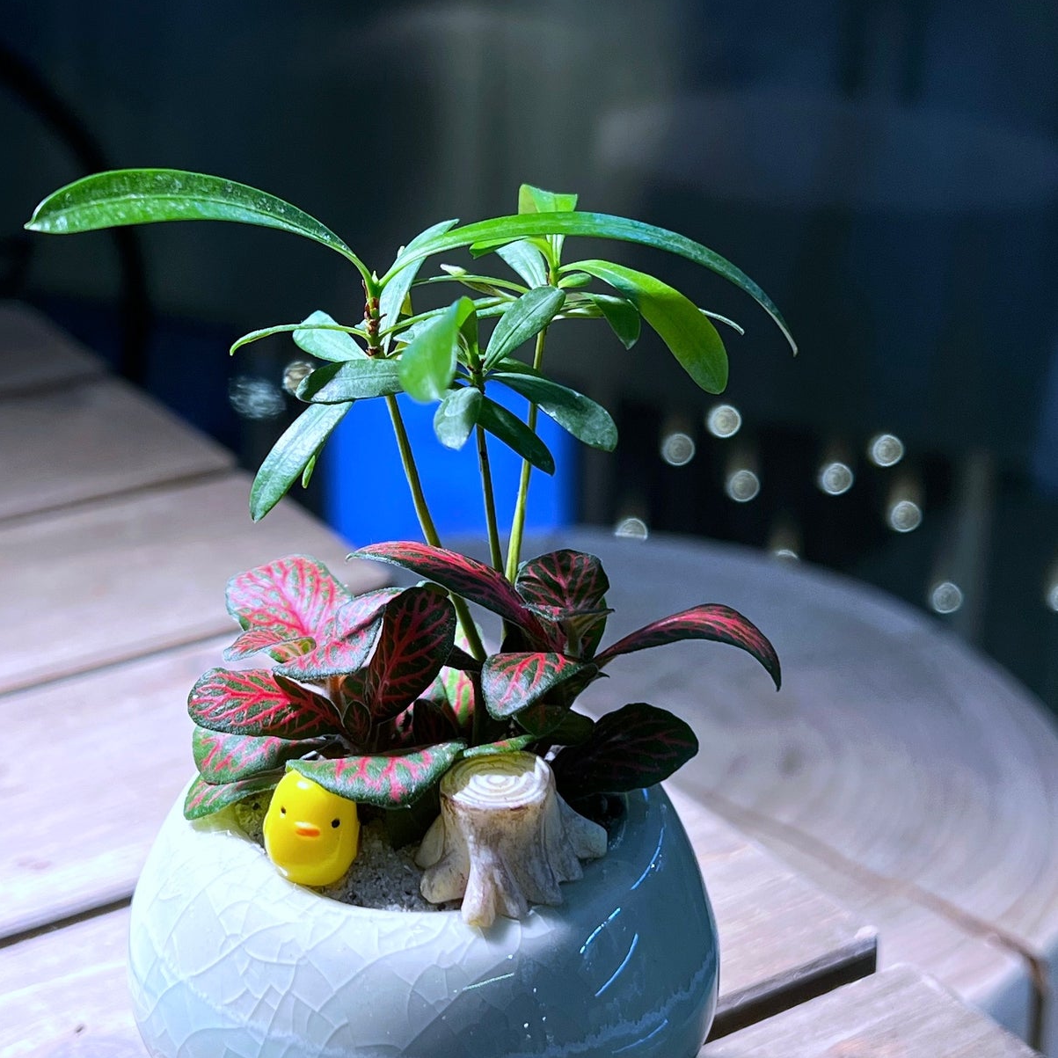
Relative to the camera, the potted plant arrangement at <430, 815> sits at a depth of 470 mm.
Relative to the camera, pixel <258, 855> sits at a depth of 465 mm.
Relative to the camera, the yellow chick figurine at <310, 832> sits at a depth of 451 mm.
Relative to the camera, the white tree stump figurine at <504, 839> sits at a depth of 445 mm.
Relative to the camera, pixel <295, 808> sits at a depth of 452 mm.
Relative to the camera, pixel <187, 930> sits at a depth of 461 mm.
